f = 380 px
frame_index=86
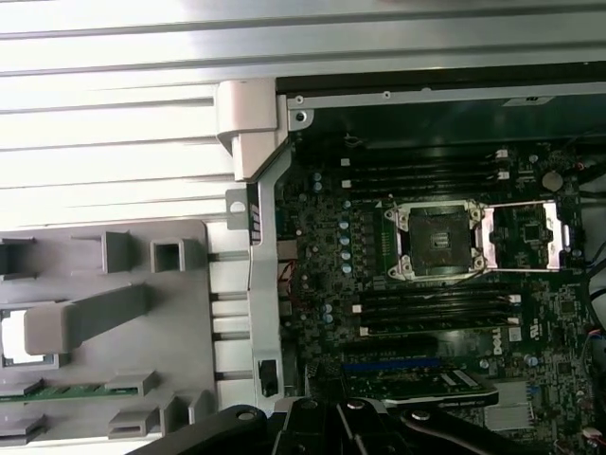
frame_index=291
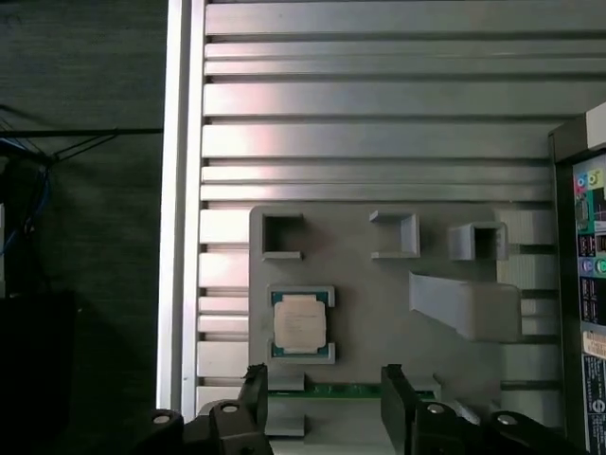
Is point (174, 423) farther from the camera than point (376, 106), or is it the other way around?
point (376, 106)
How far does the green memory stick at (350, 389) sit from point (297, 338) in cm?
6.3 cm
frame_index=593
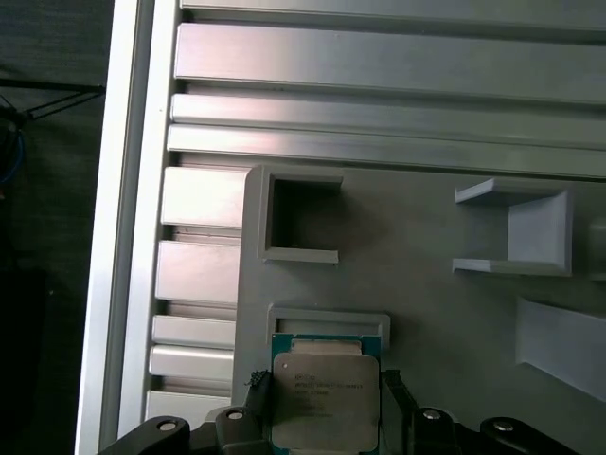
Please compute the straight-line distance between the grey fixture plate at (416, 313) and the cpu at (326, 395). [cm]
6.7 cm
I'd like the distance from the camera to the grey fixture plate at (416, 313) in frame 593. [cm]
18.9 cm
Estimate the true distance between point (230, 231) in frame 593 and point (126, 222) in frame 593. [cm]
5.8 cm
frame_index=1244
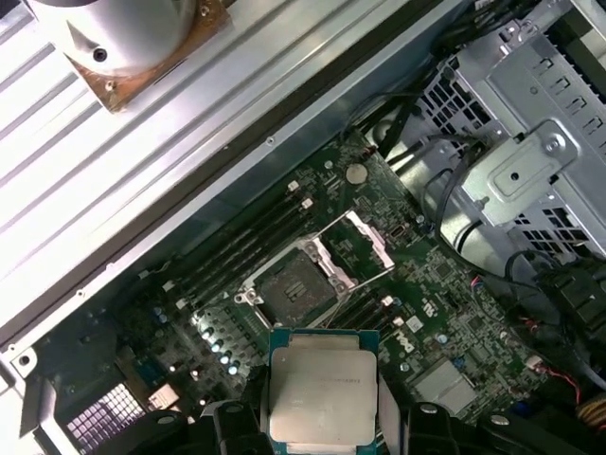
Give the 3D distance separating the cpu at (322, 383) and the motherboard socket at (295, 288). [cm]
20.8 cm
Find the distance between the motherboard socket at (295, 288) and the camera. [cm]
35.6 cm
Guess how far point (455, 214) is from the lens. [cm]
37.0 cm
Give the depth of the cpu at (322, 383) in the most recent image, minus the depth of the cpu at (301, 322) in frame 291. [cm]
-16.6 cm
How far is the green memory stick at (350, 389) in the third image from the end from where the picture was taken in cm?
31.5 cm
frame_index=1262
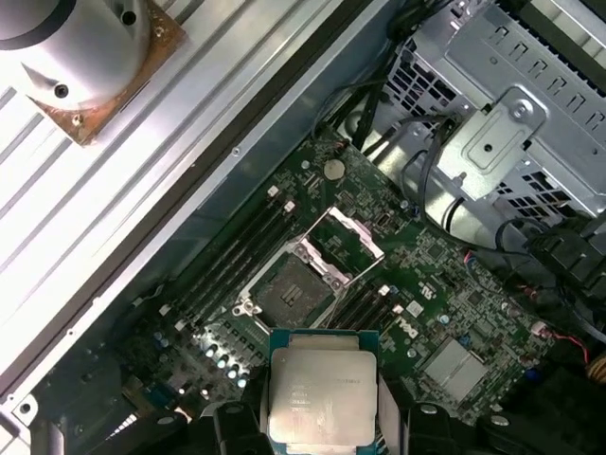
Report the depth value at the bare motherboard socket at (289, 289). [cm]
35.5 cm
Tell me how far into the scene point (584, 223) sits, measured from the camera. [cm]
28.2 cm
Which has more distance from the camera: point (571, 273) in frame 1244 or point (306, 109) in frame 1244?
point (571, 273) in frame 1244
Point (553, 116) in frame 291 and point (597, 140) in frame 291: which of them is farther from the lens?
point (553, 116) in frame 291
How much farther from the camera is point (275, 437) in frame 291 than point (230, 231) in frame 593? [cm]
10.1 cm
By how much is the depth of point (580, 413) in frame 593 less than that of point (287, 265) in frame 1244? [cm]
17.0 cm
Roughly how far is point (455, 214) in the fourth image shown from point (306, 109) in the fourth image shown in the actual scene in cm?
22.5 cm
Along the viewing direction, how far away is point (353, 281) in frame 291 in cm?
33.2 cm
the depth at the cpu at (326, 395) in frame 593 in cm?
15.0 cm
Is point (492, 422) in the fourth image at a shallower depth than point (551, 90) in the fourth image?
yes
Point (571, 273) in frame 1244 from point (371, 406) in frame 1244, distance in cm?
22.5 cm
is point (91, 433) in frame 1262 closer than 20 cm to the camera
no
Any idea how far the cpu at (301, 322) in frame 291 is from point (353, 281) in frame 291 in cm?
5.9 cm
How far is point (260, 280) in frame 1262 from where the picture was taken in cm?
35.5 cm
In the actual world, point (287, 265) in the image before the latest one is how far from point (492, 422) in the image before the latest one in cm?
26.2 cm
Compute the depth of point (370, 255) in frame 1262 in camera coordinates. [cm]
35.6 cm
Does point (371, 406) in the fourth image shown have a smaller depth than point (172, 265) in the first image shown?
yes
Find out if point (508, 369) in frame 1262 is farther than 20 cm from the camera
yes
